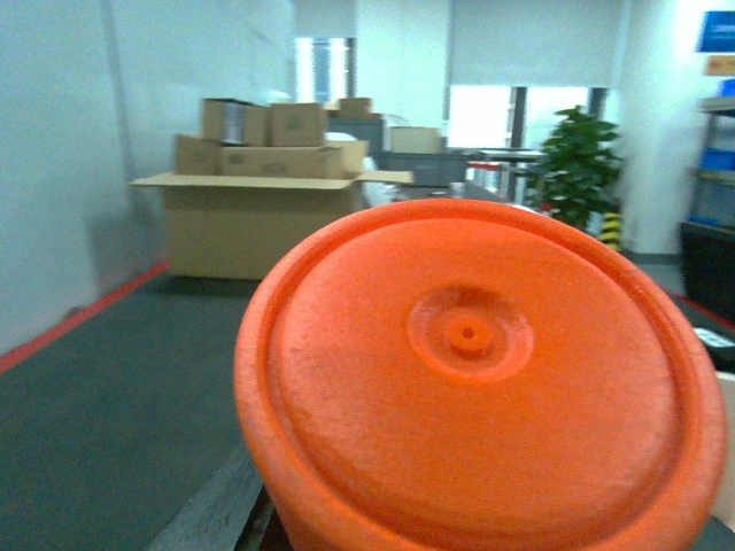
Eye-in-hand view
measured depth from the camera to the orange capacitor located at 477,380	67 mm
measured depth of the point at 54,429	587 mm
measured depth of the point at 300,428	63 mm
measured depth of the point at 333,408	64 mm
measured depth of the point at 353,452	61 mm
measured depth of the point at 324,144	1097 mm
